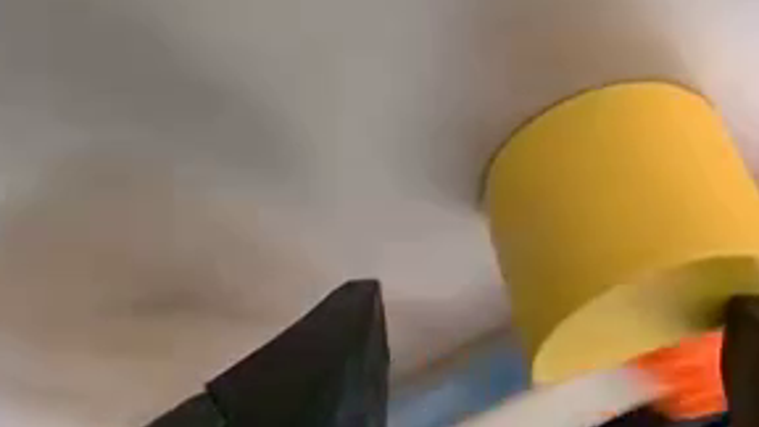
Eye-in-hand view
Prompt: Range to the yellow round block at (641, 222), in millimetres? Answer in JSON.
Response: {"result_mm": 99}

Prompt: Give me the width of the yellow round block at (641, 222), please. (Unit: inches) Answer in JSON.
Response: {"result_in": 1.3}

